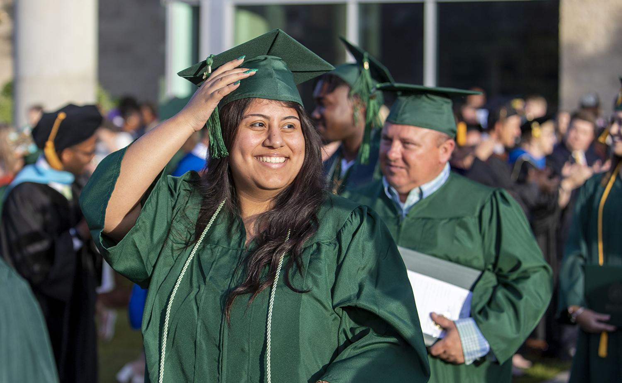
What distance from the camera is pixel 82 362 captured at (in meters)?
4.72

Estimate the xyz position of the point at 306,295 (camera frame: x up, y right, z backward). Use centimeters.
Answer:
(-32, -1, -237)

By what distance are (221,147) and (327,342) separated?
0.74m

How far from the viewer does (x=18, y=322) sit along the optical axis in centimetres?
217

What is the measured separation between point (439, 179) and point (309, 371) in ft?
5.27

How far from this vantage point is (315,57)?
9.06 ft

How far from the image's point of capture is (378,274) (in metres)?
2.44

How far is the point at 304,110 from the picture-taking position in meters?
2.68

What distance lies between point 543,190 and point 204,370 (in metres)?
5.30

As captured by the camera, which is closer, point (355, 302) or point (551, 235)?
point (355, 302)

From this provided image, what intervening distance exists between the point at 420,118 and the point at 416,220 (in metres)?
0.51

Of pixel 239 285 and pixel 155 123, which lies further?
pixel 155 123

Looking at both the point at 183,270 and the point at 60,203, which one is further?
the point at 60,203

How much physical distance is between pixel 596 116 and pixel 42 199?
6913mm

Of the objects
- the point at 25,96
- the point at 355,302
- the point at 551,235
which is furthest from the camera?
the point at 25,96

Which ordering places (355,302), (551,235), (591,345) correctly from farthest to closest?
(551,235), (591,345), (355,302)

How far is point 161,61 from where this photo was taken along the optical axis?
56.9 ft

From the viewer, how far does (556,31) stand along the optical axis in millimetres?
11086

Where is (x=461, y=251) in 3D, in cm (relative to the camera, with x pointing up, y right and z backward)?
(-27, 68, -346)

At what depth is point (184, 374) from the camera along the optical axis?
2.42 meters

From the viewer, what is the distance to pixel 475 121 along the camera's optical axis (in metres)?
8.23

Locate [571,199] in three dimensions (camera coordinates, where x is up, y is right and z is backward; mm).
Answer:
(-73, 2407, -7062)

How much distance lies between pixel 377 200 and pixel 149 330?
5.23 ft
